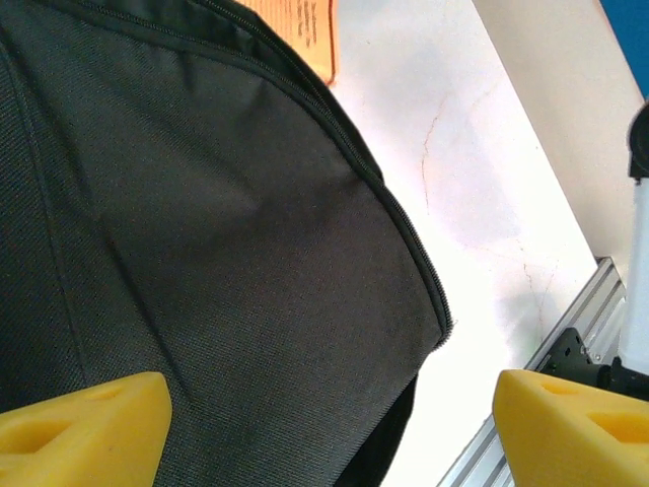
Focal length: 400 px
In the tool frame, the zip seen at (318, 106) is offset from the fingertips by 8 mm to the left, 39 mm up and 179 mm forward.
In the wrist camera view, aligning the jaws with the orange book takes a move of 25 mm to the left and 90 mm up.
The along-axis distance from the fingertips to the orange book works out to 370 mm.
